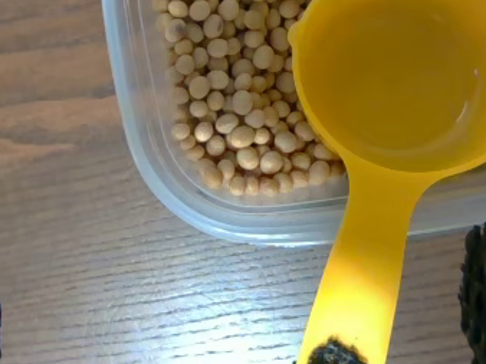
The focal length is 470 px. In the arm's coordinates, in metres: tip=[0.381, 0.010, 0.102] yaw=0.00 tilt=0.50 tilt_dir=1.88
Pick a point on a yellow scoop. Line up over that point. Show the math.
Yellow scoop: at (423, 79)
Going straight down, the gripper lands at: (236, 252)
Error right in the picture: about 0.057 m
Error up in the picture: about 0.052 m
Picture right, in the arm's axes = (cos(yaw), sin(yaw)) = (cos(0.00), sin(0.00)) = (1.000, 0.000)
Picture up, in the arm's axes = (-sin(yaw), cos(yaw)) = (0.000, 1.000)
Move = error right * picture right + error up * picture up = 0.057 * (1.000, 0.000) + 0.052 * (0.000, 1.000) = (0.057, 0.052) m
Goal = tip + move = (0.381, 0.010) + (0.057, 0.052) = (0.438, 0.062) m
Distance to move = sqrt(0.057^2 + 0.052^2) = 0.077 m
Lined up before the move (within 0.02 m)? 0.077 >= 0.02, so no
